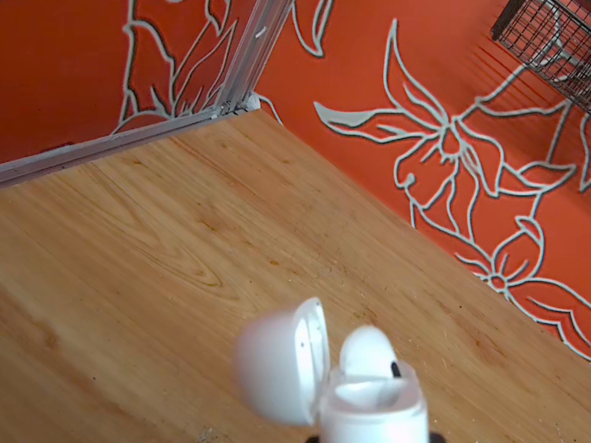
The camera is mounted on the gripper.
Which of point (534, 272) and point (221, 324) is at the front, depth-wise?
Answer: point (221, 324)
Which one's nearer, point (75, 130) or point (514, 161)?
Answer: point (75, 130)
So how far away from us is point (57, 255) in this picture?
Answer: 33.0 cm
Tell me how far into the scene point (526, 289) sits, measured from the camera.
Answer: 62.7 cm
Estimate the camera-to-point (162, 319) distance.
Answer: 32.8 cm
